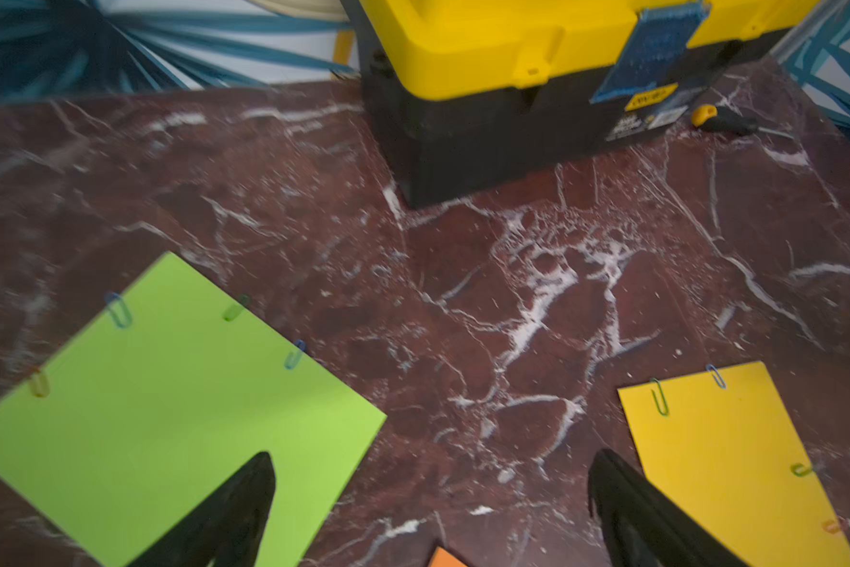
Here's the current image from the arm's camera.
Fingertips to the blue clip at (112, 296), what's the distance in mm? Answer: Around 284 mm
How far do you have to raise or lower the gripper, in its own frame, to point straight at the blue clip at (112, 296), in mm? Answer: Down 31 mm
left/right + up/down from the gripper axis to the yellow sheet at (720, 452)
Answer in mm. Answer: Right 232 mm and down 146 mm
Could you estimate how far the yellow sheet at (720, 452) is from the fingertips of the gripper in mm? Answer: Around 295 mm
